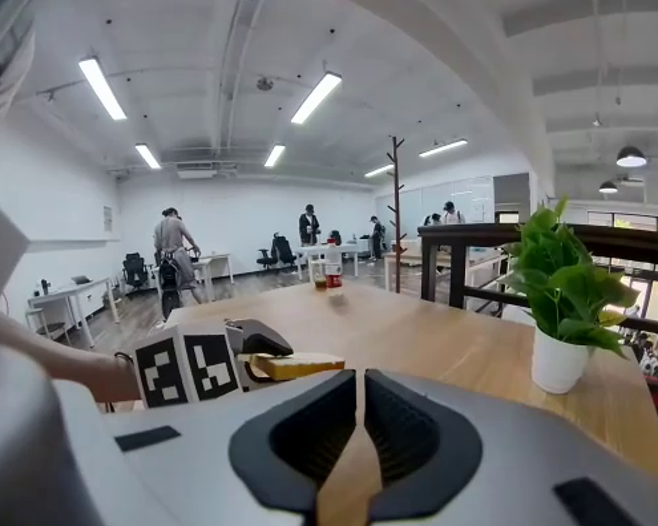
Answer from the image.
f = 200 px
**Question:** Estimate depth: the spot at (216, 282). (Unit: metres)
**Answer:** Its depth is about 5.32 m.

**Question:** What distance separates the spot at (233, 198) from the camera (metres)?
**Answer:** About 5.49 m from the camera.

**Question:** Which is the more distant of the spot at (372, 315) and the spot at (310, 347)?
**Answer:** The spot at (372, 315).

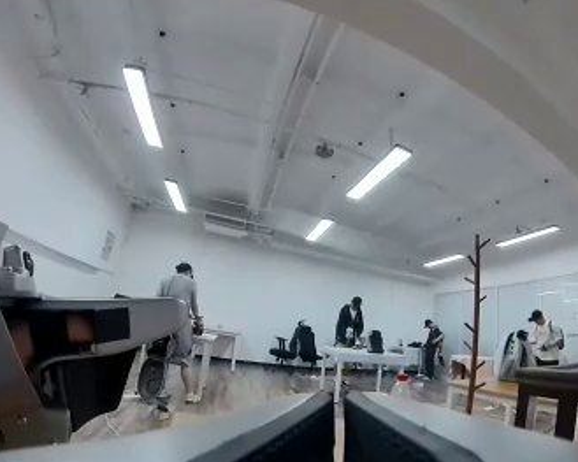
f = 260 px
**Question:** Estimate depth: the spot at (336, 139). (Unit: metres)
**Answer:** Its depth is about 3.77 m.

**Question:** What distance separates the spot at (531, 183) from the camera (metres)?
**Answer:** About 3.37 m from the camera.

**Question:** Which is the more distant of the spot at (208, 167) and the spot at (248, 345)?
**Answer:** The spot at (248, 345).

